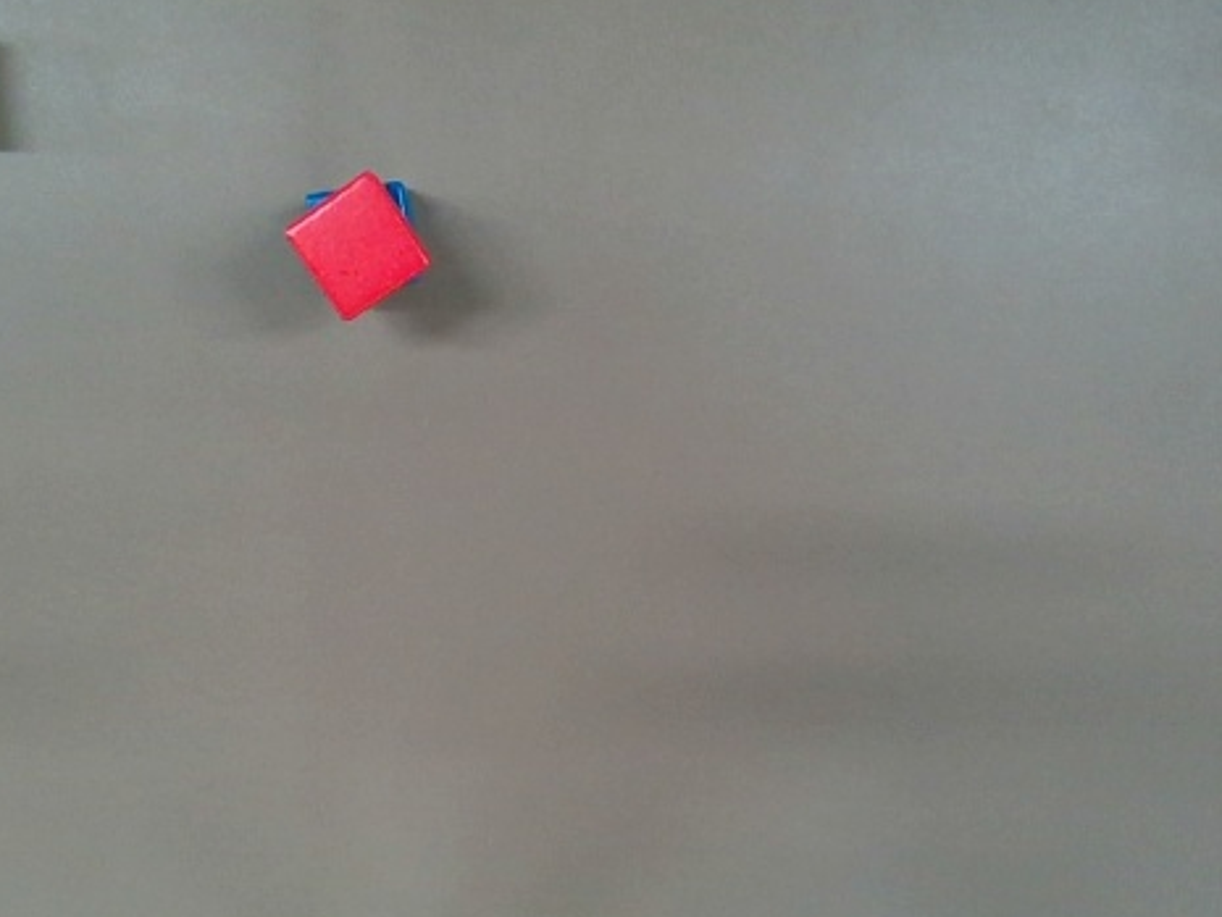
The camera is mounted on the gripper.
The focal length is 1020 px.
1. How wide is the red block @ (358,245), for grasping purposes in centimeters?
4.8 cm.
